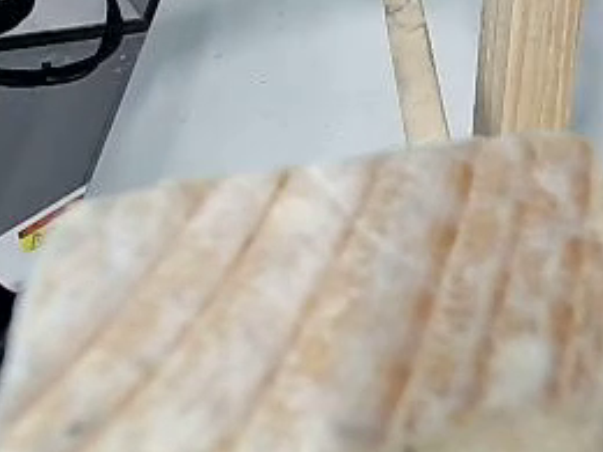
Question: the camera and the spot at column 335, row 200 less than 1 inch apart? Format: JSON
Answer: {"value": false}

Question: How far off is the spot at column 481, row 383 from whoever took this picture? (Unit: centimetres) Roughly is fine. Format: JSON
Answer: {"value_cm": 6}

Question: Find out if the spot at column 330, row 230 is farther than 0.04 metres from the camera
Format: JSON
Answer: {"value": true}

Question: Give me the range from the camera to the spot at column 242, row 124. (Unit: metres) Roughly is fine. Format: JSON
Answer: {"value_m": 0.43}

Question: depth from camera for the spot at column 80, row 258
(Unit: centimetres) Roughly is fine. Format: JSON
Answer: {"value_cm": 7}

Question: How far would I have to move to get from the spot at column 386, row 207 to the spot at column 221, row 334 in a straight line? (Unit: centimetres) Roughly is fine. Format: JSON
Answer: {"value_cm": 2}

